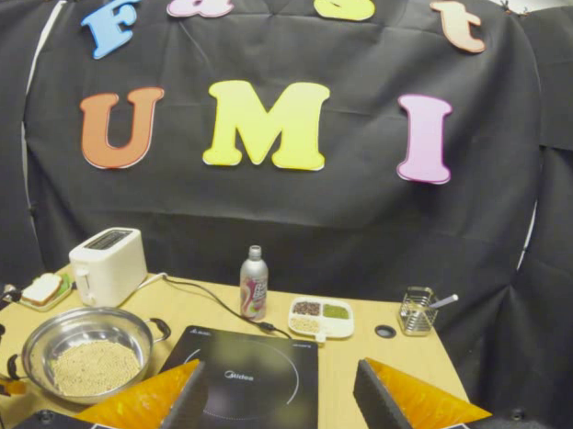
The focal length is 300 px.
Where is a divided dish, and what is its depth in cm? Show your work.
Location: (320, 317)
Opposite edges: (288, 319), (355, 319)
Size in the image = 355 - 288 = 67 px
Physical size ~ 16.4 cm
Distance from the camera = focal length * physical size / size in the image = 300 * 16.4 / 67 = 73.4 cm
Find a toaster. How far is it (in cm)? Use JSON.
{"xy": [108, 265], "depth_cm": 63.9}
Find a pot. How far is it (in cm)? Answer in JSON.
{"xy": [40, 352], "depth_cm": 39.5}
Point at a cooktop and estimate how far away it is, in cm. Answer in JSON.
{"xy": [251, 393], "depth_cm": 41.5}
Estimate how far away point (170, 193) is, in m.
0.862
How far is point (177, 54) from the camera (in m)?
0.709
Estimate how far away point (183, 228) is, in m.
0.898
